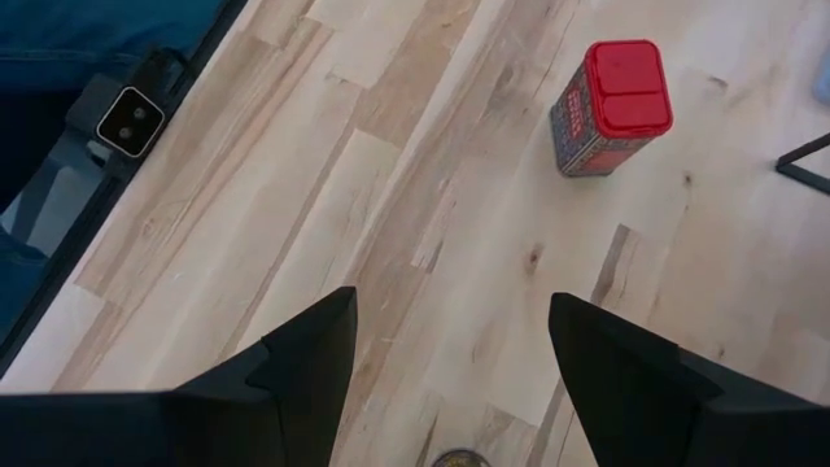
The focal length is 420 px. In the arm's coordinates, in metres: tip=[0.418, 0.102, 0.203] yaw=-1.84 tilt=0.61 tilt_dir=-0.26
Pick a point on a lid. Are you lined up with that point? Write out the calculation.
Lid: pixel (627, 78)
Spot straight below the gripper: (431, 332)
Gap right in the picture ≈ 0.120 m
Gap up in the picture ≈ 0.152 m
Picture right, in the arm's axes = (cos(yaw), sin(yaw)) = (cos(-1.84), sin(-1.84)) = (-0.266, -0.964)
Picture up, in the arm's axes = (-sin(yaw), cos(yaw)) = (0.964, -0.266)
Move = gap right × picture right + gap up × picture up = 0.120 × (-0.266, -0.964) + 0.152 × (0.964, -0.266) = (0.115, -0.156) m
Target = tip + move = (0.418, 0.102) + (0.115, -0.156) = (0.533, -0.054) m
Length of the move = √(0.115² + (-0.156)²) = 0.194 m
Lined up (within 0.02 m)? 0.194 ≥ 0.02, so no
